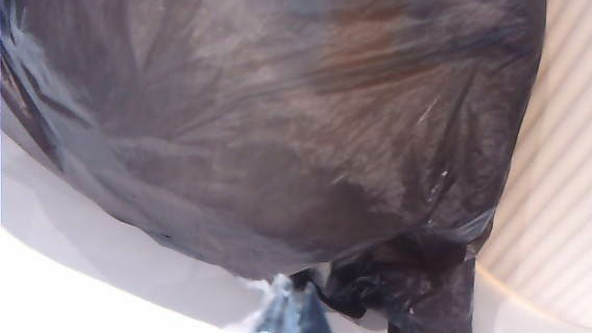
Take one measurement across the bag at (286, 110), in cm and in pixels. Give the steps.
Physical size ≈ 21.9 cm
Opposite edges: (9, 110), (524, 110)
Size in the image = 524 − 9 = 515 px
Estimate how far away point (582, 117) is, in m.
0.204
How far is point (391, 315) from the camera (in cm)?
19.8
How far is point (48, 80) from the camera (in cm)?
17.9
